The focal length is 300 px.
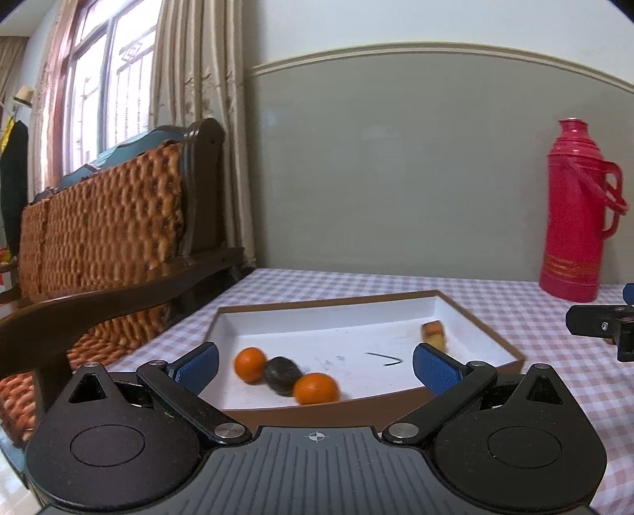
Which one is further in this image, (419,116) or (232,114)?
(232,114)

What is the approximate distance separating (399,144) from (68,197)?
116.4 cm

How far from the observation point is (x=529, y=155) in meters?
0.507

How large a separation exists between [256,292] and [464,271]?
47.4cm

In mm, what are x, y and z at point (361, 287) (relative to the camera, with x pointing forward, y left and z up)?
(592, -90, -29)

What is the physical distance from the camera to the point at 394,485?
1.72 inches

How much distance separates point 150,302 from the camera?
1.452ft

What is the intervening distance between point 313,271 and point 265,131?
386mm

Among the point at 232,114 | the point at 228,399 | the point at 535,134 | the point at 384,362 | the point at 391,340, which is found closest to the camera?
the point at 228,399

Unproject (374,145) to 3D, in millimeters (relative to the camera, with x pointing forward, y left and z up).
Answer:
(630, -134, 295)

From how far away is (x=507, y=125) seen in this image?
0.507 m

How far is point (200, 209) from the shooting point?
63.9 cm

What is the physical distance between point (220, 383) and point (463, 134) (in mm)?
662

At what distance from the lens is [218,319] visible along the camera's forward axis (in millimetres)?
388

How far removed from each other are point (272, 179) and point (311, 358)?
0.528 metres

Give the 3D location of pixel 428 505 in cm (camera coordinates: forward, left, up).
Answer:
(3.7, -2.0, -4.1)

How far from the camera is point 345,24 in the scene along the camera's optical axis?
1.849 feet

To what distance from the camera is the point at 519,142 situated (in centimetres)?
50.8

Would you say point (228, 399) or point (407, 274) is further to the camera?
point (407, 274)

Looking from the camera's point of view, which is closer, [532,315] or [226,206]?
[532,315]

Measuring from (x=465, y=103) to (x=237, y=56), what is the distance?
585 millimetres

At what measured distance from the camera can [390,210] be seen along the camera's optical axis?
26.01 inches

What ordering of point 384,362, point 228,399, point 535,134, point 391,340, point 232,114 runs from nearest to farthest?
point 228,399
point 384,362
point 391,340
point 535,134
point 232,114
